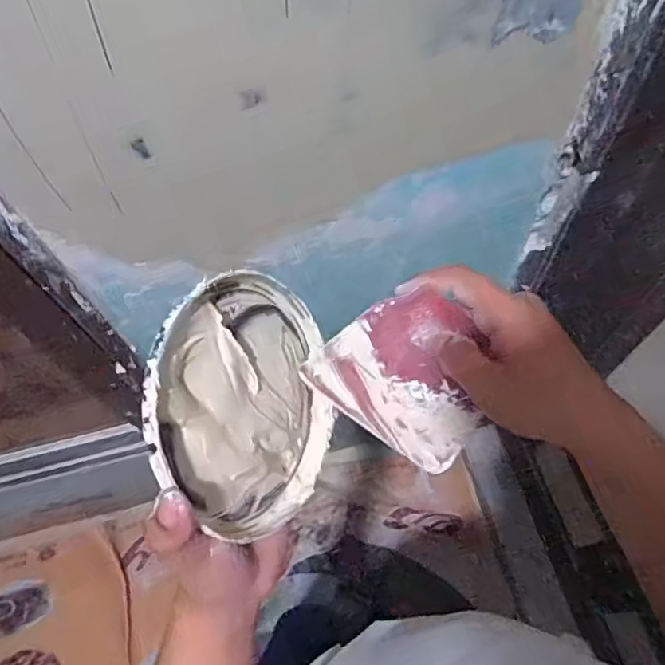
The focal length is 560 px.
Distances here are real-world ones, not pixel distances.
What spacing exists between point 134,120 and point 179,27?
0.091 m

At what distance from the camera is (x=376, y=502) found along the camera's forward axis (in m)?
1.430

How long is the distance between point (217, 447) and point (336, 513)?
116.9cm

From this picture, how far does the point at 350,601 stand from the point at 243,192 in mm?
1103

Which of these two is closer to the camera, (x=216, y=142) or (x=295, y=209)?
(x=216, y=142)

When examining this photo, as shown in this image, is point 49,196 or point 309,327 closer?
point 309,327

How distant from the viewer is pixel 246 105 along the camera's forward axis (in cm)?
49.3

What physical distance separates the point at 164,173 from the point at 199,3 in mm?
167

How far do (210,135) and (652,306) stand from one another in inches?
22.08

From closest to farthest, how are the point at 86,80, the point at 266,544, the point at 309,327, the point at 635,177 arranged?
the point at 266,544 < the point at 309,327 < the point at 86,80 < the point at 635,177

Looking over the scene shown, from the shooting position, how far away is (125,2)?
39.7cm

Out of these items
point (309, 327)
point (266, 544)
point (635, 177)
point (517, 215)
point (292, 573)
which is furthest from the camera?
point (292, 573)

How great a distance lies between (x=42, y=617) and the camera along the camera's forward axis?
4.531 feet

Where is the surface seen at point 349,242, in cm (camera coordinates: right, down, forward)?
(2.1, -11.1, 69.3)

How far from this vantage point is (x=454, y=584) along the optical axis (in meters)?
1.351

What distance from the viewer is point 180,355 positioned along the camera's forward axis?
296 mm

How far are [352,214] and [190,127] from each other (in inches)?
8.67

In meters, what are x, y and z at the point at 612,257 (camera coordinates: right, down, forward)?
(0.354, -0.095, 0.709)

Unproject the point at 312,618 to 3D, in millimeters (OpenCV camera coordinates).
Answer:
(-48, 677, 1329)

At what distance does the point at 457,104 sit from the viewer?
56.8 cm

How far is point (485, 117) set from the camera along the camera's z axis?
0.568m

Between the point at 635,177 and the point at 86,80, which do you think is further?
the point at 635,177

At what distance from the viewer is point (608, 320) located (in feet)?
2.492
